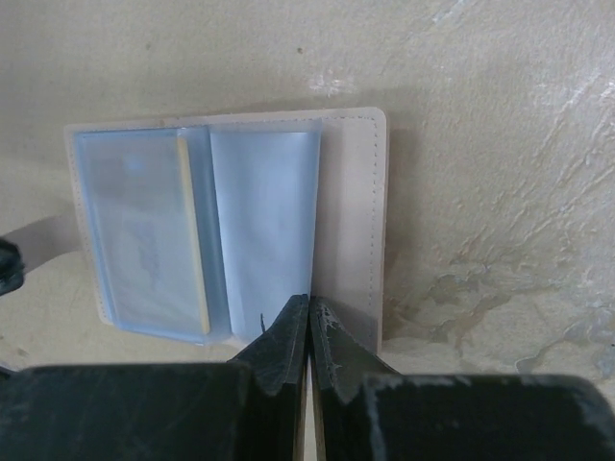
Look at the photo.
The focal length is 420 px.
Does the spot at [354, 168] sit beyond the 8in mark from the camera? No.
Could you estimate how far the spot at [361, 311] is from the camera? 6.0in.
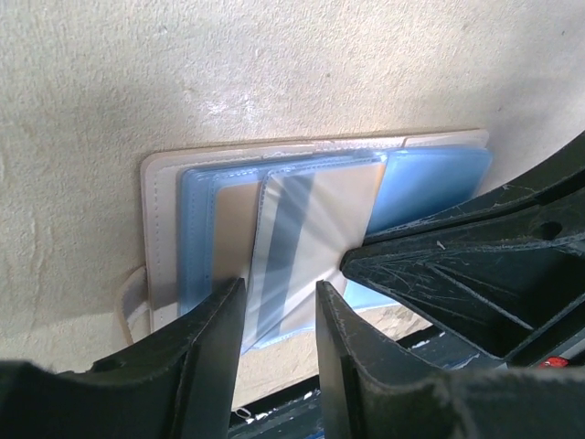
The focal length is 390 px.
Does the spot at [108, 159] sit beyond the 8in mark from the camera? No.
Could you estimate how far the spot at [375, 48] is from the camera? 5.2in.
